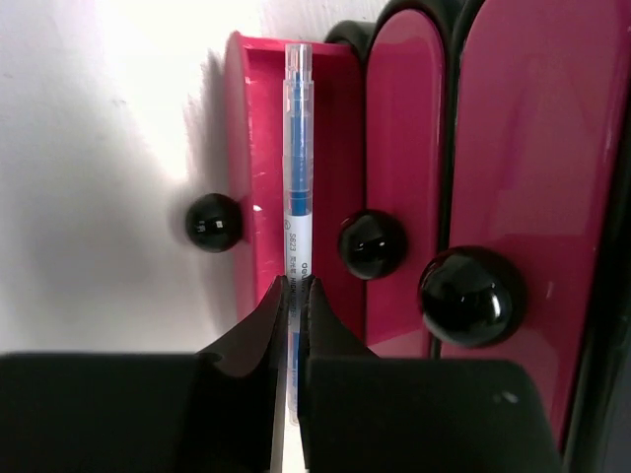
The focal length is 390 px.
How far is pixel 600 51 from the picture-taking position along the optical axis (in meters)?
0.086

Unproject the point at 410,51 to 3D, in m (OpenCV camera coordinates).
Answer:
(0.035, -0.070, 0.141)

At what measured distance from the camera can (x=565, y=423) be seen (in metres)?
0.104

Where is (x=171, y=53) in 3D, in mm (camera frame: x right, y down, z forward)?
(-75, -98, 198)

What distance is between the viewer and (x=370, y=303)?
0.198 m

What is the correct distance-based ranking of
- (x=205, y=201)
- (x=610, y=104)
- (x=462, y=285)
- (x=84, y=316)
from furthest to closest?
(x=84, y=316)
(x=205, y=201)
(x=462, y=285)
(x=610, y=104)

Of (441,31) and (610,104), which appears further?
(441,31)

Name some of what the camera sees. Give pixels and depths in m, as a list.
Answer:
- thin blue stick pen (297, 168): 0.125 m
- open drawer (244, 128): 0.176 m

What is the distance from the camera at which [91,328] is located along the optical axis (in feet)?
0.717

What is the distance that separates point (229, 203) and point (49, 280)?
107mm

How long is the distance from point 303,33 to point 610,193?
0.188 metres

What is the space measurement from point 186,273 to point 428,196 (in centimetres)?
15.3

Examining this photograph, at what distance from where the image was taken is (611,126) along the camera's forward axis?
86 mm

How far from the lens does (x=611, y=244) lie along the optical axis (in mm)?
89

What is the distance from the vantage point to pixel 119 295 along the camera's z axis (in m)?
0.220

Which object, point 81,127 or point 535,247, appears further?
point 81,127

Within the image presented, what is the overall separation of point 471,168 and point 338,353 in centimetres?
7.7

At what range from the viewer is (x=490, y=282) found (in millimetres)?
104
